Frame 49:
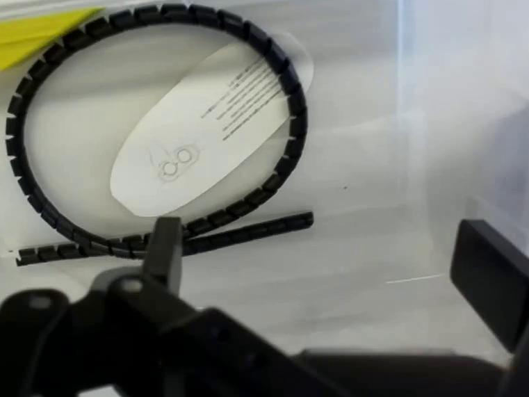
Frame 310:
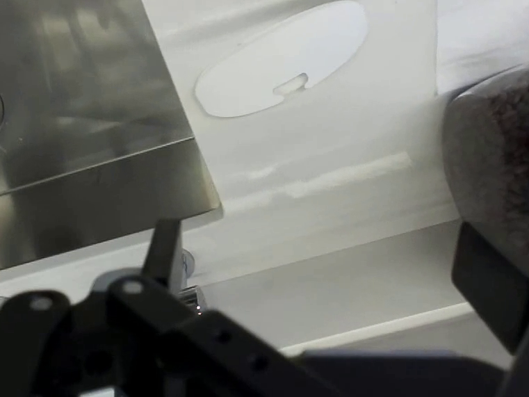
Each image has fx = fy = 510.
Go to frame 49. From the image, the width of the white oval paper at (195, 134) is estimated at six centimetres.
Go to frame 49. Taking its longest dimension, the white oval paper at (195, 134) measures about thirteen centimetres.
